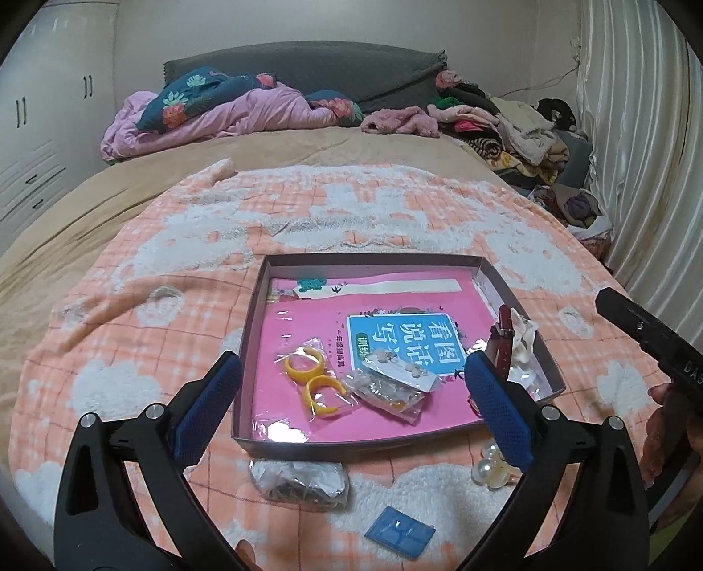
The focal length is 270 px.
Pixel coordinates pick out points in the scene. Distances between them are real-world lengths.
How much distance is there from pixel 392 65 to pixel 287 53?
2.490 ft

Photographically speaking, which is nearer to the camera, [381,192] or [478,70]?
[381,192]

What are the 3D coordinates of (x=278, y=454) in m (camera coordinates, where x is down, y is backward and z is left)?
(0.129, -0.176, 0.056)

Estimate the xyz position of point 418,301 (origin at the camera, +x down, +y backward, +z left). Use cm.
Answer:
(2.0, -33.7, -8.5)

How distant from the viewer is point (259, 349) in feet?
0.868

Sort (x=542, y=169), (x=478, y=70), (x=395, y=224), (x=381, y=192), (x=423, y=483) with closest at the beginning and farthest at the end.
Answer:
(x=423, y=483), (x=395, y=224), (x=381, y=192), (x=542, y=169), (x=478, y=70)

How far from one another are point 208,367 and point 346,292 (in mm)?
185

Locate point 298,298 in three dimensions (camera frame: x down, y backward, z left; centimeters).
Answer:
(1.6, -32.6, 6.3)

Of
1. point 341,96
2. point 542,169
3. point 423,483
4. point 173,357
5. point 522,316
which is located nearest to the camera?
point 423,483

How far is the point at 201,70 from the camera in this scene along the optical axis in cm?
100.3

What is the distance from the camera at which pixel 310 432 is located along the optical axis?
0.673ft

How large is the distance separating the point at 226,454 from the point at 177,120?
146.2 centimetres

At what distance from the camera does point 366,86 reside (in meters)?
1.556

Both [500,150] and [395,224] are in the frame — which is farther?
[500,150]

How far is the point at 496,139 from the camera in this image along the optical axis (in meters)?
1.320

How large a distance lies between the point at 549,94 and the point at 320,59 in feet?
5.782

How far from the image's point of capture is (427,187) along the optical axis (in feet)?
2.189

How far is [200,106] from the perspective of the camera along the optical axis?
1.001 metres

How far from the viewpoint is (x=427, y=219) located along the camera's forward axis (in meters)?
0.520

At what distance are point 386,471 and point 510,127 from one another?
73.37 inches

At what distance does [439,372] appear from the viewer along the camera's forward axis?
0.257 meters

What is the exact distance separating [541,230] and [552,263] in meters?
0.150

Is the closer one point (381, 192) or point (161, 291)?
point (161, 291)
